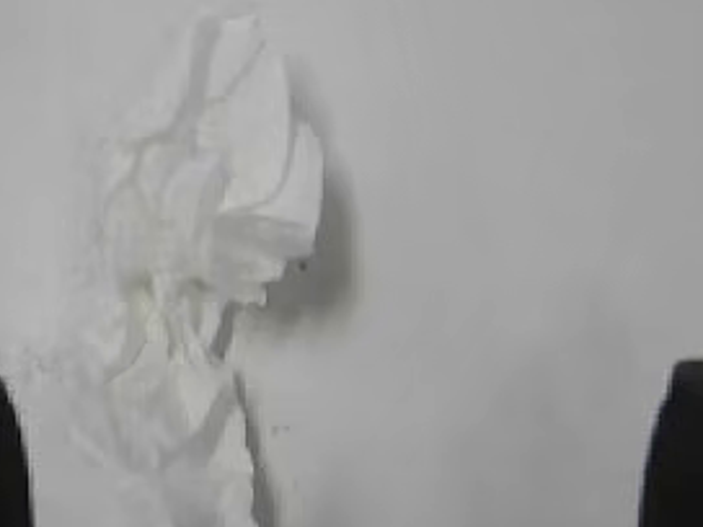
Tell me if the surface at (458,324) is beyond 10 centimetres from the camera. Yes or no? yes
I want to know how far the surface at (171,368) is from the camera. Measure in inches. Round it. 8 inches or so.
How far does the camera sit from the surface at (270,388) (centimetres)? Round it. Depth: 22 centimetres.
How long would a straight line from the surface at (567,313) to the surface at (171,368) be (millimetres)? Around 72 millimetres.
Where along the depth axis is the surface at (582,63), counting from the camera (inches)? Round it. Estimated at 9 inches.
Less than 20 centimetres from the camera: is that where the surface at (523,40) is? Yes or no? no
